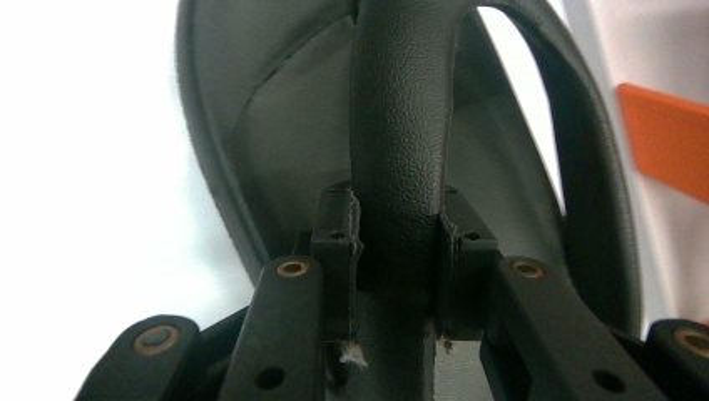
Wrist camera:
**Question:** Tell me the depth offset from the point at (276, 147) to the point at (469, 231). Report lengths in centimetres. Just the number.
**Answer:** -3.5

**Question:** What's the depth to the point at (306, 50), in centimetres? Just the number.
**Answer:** 12.0

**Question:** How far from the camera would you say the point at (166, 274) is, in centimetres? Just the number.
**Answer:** 12.7

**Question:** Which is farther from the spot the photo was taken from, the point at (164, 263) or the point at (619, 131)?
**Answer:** point at (619, 131)

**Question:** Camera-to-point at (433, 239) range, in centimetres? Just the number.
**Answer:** 8.5

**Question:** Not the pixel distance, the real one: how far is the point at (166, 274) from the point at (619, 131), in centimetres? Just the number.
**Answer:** 19.2

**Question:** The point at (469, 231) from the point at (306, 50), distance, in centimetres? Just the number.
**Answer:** 8.0

